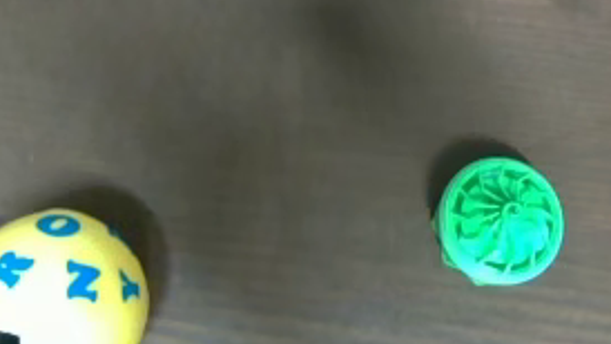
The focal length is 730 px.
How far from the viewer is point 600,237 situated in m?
0.321

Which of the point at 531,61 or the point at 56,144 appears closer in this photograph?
the point at 56,144

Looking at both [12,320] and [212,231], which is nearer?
[12,320]

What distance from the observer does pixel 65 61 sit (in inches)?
12.78

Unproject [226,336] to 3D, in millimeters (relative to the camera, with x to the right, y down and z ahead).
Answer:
(-31, 66, 301)

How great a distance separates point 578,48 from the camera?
1.124ft

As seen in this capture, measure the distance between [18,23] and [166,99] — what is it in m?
0.075

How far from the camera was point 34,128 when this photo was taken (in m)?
0.317

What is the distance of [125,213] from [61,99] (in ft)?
0.192

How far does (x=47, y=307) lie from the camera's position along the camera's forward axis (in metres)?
0.240

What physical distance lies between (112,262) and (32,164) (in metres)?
0.081

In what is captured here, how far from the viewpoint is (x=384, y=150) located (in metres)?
0.324

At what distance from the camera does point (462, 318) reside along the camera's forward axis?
308 millimetres

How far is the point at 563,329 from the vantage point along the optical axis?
31.0cm

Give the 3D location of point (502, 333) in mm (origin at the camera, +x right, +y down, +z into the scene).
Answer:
(84, 68, 308)

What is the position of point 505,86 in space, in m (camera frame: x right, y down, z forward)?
(0.095, -0.041, 0.336)

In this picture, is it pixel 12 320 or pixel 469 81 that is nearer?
pixel 12 320

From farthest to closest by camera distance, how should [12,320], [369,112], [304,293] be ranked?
[369,112] > [304,293] > [12,320]

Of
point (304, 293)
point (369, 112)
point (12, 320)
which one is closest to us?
point (12, 320)

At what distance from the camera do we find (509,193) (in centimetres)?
29.4

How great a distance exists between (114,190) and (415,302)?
13.5 cm

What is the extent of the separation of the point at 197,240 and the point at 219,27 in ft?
0.319

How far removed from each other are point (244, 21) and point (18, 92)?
10.3cm
